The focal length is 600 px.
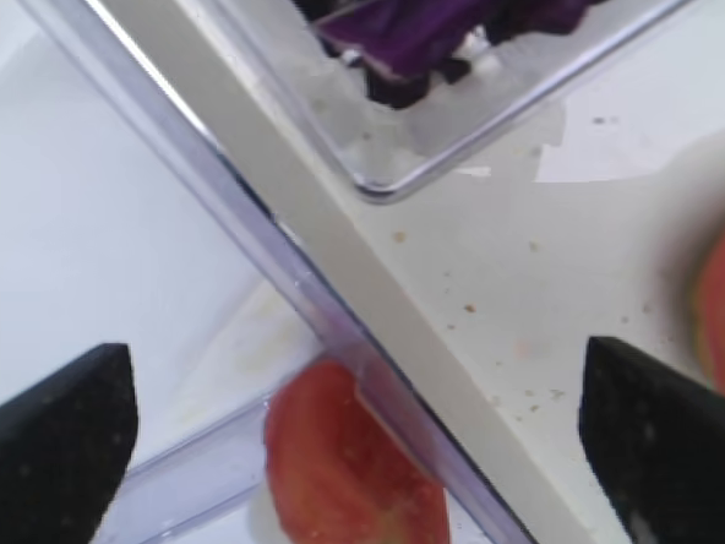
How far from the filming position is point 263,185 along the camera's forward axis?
17.8 cm

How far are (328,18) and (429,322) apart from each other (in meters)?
0.100

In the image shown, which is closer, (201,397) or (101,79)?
(101,79)

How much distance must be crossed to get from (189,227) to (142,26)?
0.193 ft

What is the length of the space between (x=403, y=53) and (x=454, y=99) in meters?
0.029

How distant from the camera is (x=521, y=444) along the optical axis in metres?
0.214

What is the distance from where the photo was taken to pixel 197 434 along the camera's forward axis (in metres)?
0.225

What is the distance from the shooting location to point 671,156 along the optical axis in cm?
16.5

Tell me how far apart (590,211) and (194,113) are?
0.117 meters

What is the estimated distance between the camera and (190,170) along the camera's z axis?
0.581ft

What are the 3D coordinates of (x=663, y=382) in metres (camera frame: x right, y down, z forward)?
(0.048, 0.017, 0.097)

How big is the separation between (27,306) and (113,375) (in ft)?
0.379

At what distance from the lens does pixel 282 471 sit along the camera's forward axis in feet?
0.518

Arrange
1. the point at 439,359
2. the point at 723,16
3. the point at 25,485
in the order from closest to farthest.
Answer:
the point at 25,485 → the point at 723,16 → the point at 439,359

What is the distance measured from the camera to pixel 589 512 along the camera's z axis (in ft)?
0.744

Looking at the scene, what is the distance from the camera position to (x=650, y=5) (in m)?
0.149

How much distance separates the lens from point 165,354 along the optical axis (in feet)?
0.687

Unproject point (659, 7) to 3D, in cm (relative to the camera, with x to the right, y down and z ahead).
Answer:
(7.4, -6.6, 14.9)

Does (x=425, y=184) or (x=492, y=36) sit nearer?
(x=492, y=36)

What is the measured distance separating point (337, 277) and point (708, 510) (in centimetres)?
12.4

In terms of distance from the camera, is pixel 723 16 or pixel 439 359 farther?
pixel 439 359

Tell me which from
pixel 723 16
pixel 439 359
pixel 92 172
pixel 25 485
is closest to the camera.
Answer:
pixel 25 485

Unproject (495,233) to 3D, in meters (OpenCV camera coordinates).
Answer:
(0.040, -0.012, 0.179)
